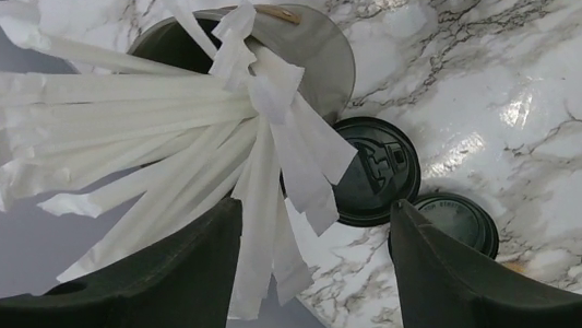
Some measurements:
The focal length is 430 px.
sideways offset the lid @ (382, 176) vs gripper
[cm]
Best guess: 4.7 cm right.
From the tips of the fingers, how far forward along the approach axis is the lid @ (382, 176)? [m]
The lid @ (382, 176): 0.133 m.
